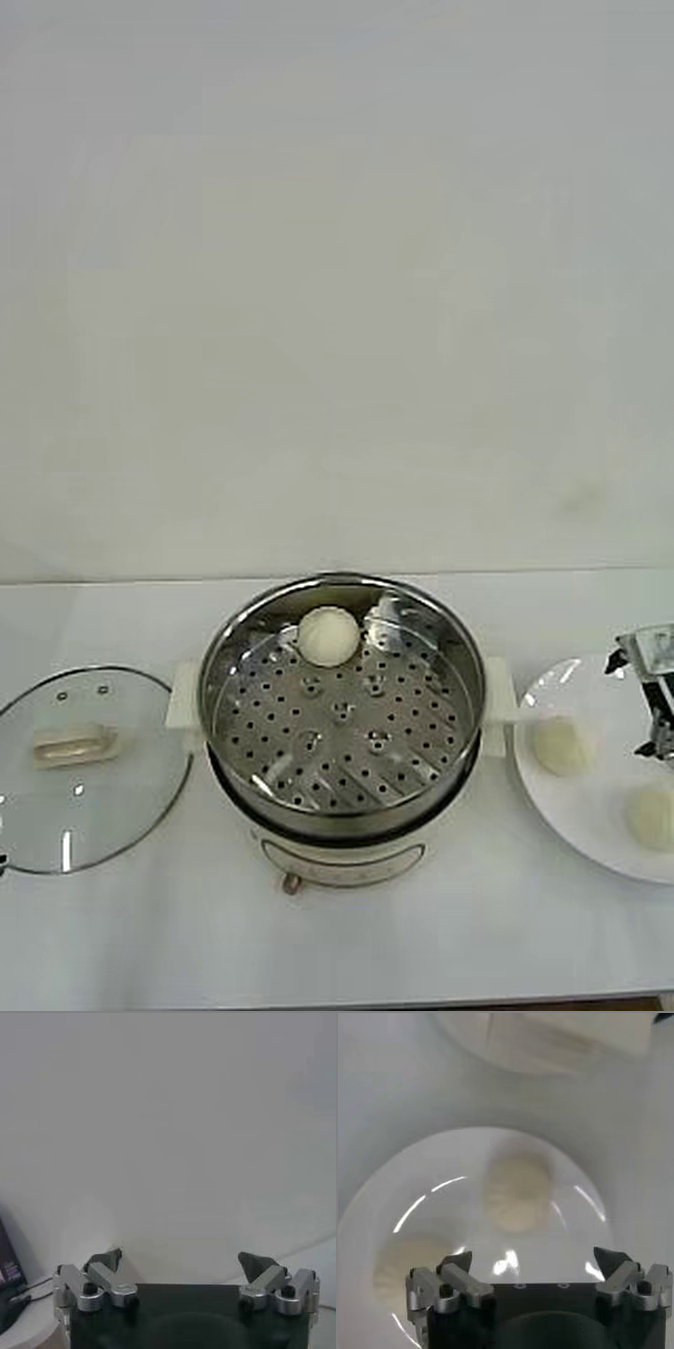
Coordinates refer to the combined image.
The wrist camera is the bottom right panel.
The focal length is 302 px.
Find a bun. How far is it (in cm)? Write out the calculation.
Location: (518, 1192)
Edges: (517, 1158), (517, 1232)
Apparent span = 1232 − 1158 = 74 px
True span ≈ 8.8 cm
Distance from the camera = focal length × true span / apparent span = 302 × 8.8 / 74 = 35.9 cm
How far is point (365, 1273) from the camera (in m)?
0.305
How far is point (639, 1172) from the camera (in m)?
0.428
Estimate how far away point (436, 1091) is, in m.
0.330
